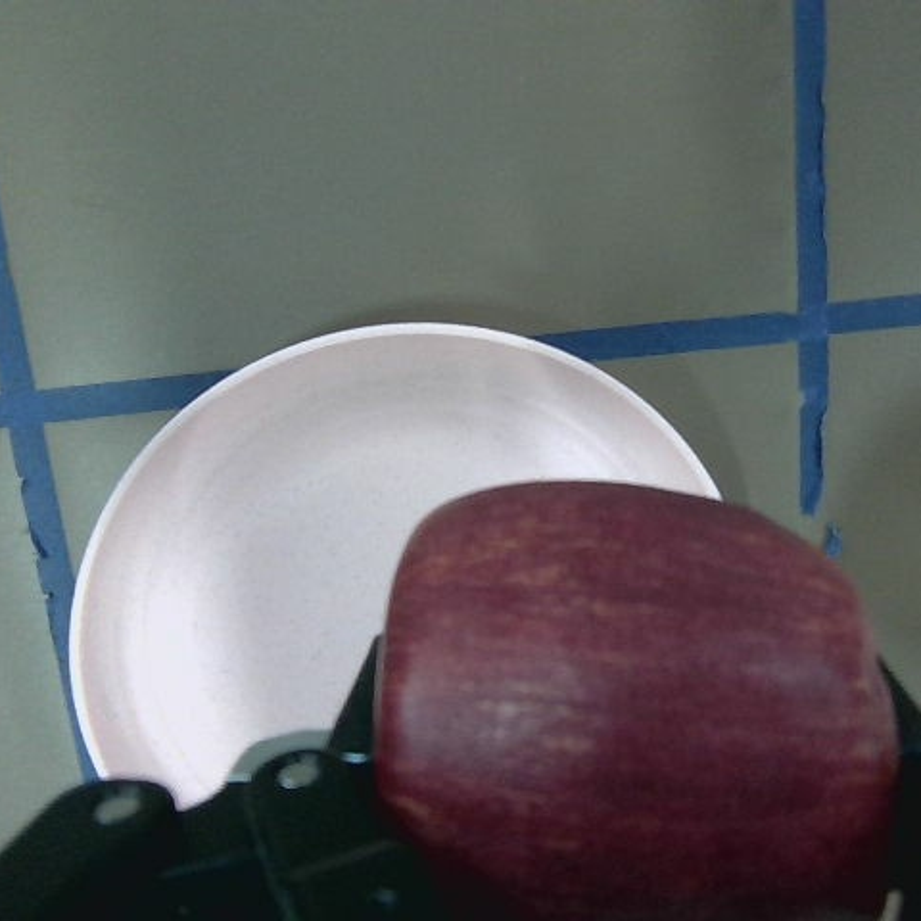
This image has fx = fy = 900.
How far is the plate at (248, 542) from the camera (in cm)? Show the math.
Physical span: about 17.3 cm
Opposite edges: (72, 676), (592, 364)
Span in the image = sqrt((592 - 72)^2 + (676 - 364)^2) = 606 px
Depth = focal length * physical span / span in the image = 900 * 17.3 / 606 = 25.7 cm
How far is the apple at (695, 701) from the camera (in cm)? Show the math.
Physical span: about 6.6 cm
Opposite edges: (377, 701), (889, 701)
Span in the image = 889 - 377 = 512 px
Depth = focal length * physical span / span in the image = 900 * 6.6 / 512 = 11.6 cm
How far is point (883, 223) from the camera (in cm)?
28.1
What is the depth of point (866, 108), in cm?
27.3
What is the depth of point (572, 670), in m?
0.109
